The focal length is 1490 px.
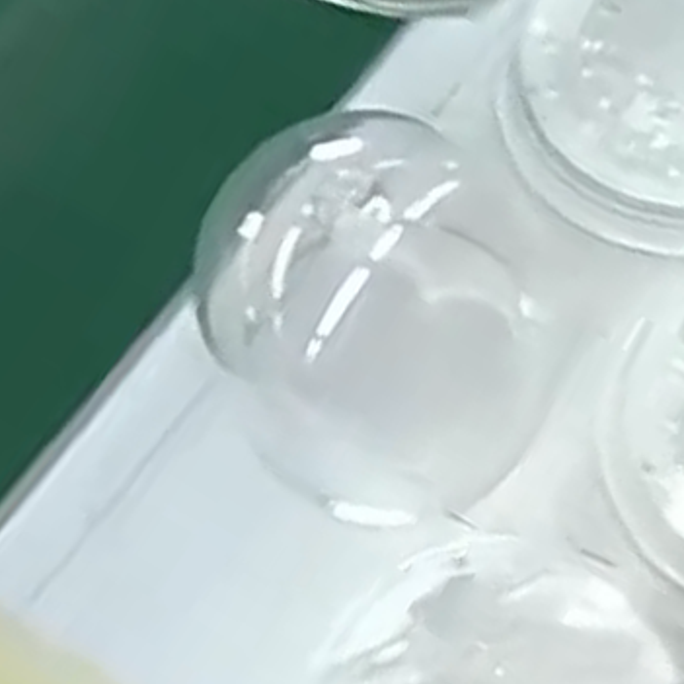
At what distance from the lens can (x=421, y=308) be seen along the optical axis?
618mm

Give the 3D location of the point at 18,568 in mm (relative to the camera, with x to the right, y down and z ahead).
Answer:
(-128, 90, 603)

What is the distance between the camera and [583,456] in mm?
601

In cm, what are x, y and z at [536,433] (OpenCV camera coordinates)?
(8.0, 3.8, 60.5)

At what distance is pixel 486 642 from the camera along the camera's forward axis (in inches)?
21.17

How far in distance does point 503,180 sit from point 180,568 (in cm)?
20.7

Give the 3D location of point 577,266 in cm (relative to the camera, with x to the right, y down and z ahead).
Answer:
(9.8, -3.2, 61.6)

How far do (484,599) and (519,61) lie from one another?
0.229 m

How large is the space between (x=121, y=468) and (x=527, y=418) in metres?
0.166

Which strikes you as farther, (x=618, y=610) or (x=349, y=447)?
(x=349, y=447)

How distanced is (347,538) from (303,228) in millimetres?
140

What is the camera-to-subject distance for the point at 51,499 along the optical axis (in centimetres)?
61.0

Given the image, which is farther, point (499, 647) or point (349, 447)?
point (349, 447)

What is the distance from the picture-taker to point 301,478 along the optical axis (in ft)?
1.972

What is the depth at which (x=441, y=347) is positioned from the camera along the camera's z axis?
0.615m

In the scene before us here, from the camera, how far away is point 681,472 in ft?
1.828

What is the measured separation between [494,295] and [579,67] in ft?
0.331

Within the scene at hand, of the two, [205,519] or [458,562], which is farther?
[205,519]

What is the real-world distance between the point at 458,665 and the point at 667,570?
9.7 cm

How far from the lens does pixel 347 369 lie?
61.0 cm

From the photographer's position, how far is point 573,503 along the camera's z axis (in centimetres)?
59.5
